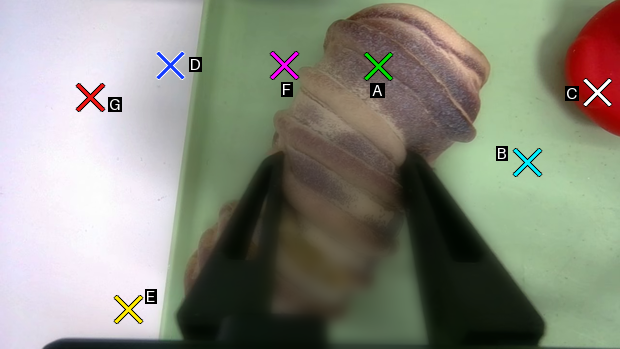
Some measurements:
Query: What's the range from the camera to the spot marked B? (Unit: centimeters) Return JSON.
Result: {"result_cm": 12.8}
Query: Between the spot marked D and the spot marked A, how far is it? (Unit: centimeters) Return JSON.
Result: {"result_cm": 11.9}
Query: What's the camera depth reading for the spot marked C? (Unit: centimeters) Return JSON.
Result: {"result_cm": 10.9}
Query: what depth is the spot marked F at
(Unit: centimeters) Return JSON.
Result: {"result_cm": 15.2}
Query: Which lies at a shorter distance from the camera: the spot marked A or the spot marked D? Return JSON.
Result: {"result": "spot marked A"}
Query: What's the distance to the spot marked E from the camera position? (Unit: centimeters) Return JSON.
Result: {"result_cm": 18.5}
